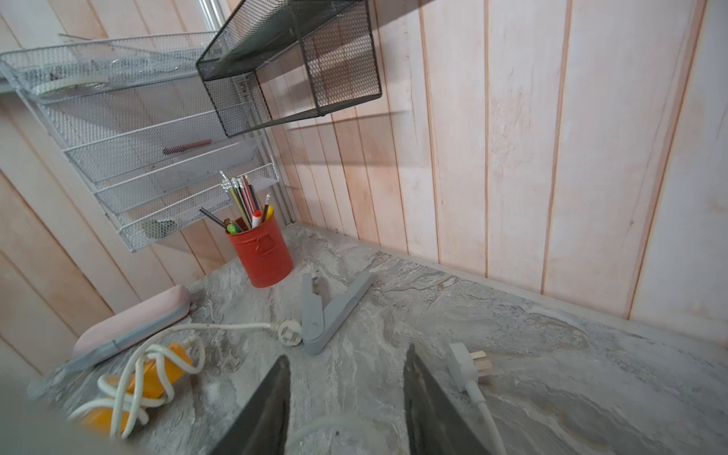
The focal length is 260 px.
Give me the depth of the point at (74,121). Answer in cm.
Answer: 46.1 centimetres
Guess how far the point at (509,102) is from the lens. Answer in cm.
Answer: 28.4 centimetres
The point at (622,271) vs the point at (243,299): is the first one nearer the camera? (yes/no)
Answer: yes
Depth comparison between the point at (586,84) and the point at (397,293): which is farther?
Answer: the point at (397,293)
